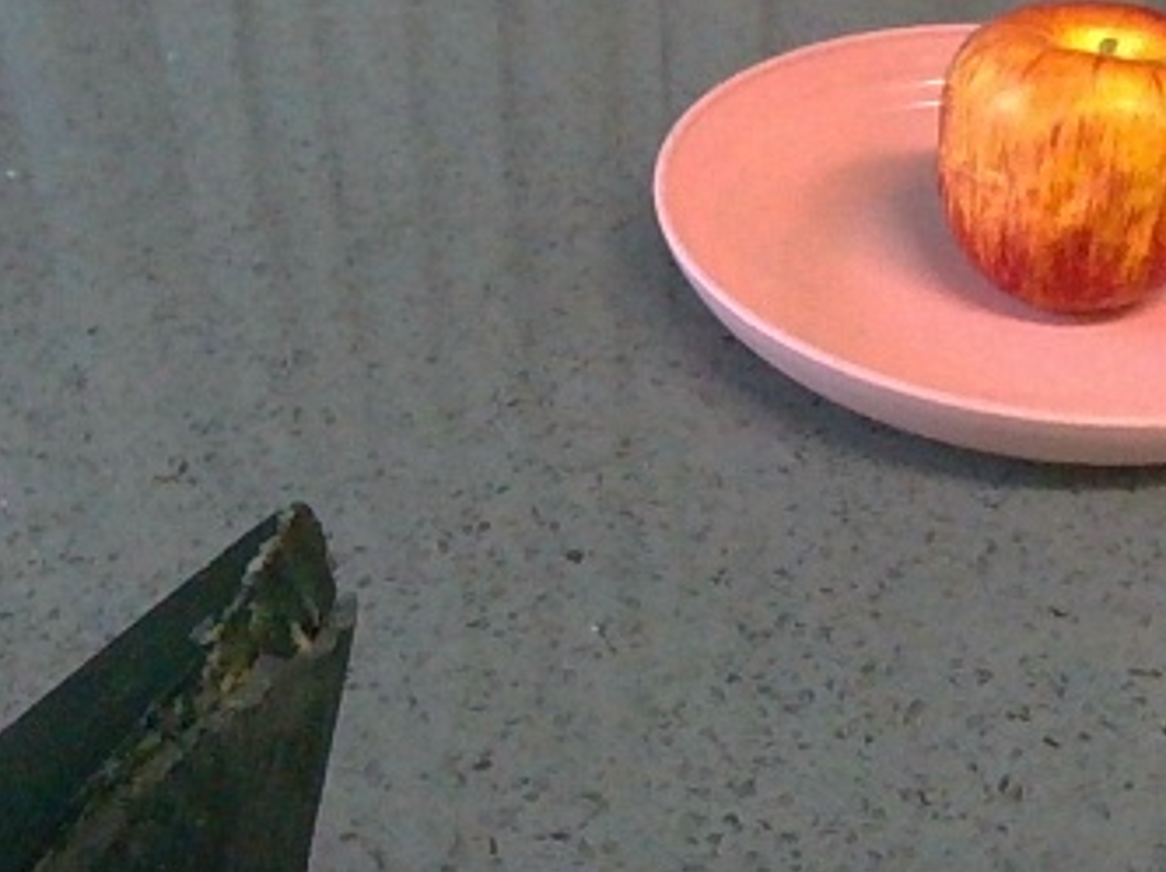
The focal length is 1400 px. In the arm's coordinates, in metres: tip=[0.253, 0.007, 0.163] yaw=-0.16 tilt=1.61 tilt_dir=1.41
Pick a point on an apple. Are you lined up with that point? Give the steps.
Apple: at (1090, 152)
Where the gripper would land if lowered vertically: below the image
Error right in the image: about 0.060 m
Error up in the image: about 0.185 m
Image right, in the arm's axes = (cos(yaw), sin(yaw)) = (cos(-0.16), sin(-0.16)) = (0.987, -0.159)
Image up, in the arm's axes = (-sin(yaw), cos(yaw)) = (0.159, 0.987)
Move = error right * image right + error up * image up = 0.060 * (0.987, -0.159) + 0.185 * (0.159, 0.987) = (0.089, 0.173) m
New position = tip + move = (0.253, 0.007) + (0.089, 0.173) = (0.342, 0.180) m
Distance to move = sqrt(0.089^2 + 0.173^2) = 0.195 m
Lined up (within 0.02 m)? 0.195 >= 0.02, so no
